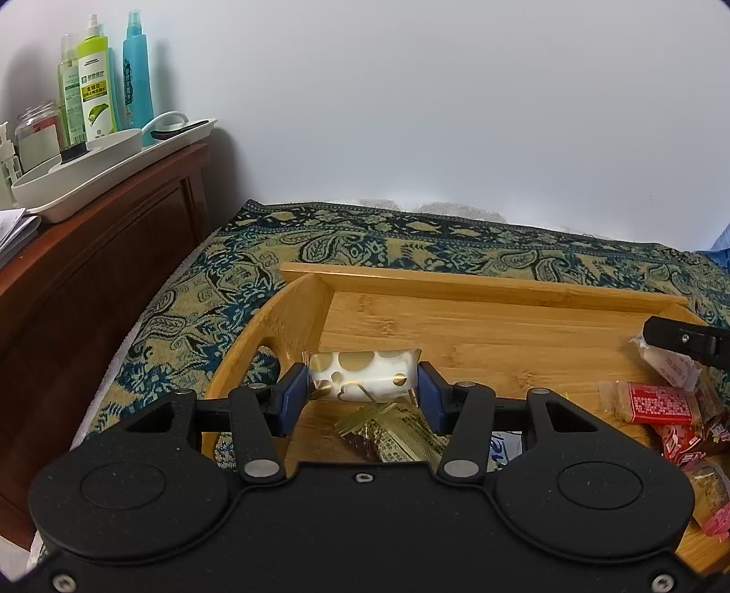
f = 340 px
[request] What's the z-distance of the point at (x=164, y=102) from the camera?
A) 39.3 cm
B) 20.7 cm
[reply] A
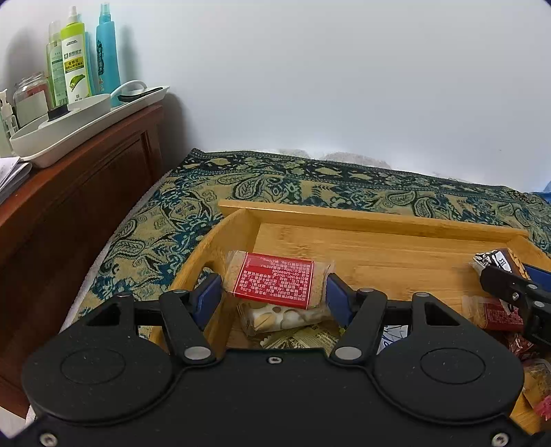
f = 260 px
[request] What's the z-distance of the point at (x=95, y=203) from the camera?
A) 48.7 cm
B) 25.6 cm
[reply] B
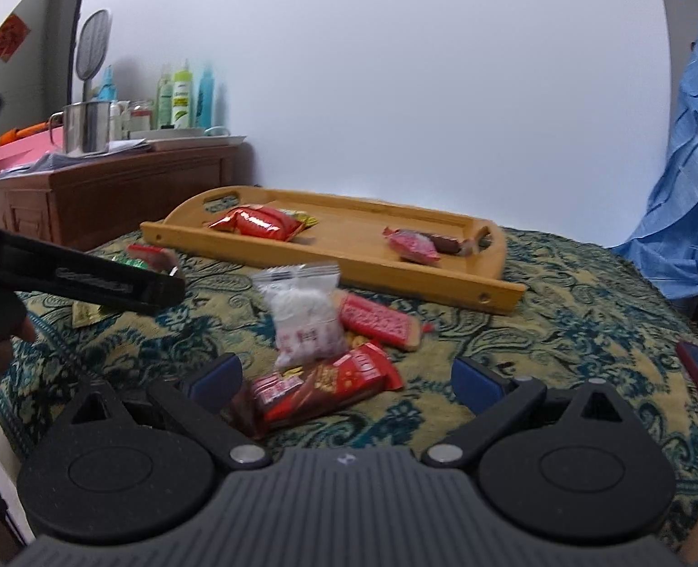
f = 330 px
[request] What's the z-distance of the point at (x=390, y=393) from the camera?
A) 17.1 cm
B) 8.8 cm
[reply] A
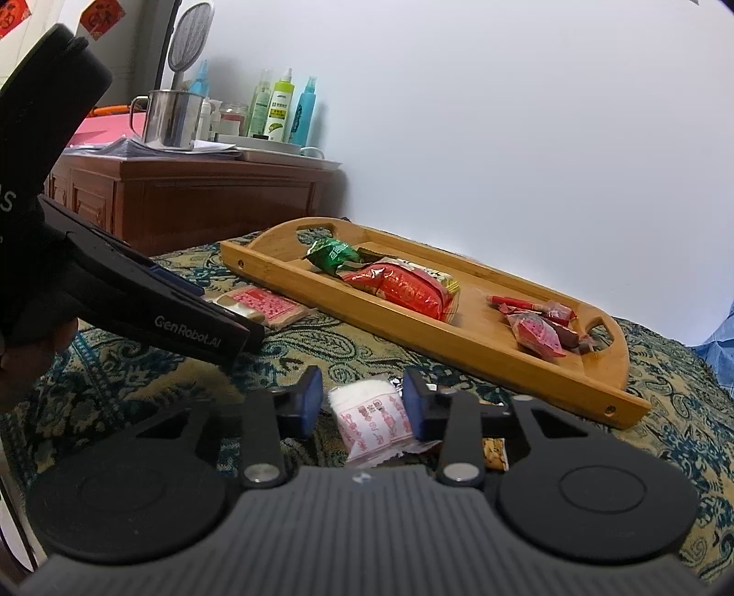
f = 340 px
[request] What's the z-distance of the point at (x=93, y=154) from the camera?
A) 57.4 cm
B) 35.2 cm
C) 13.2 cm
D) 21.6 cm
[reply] B
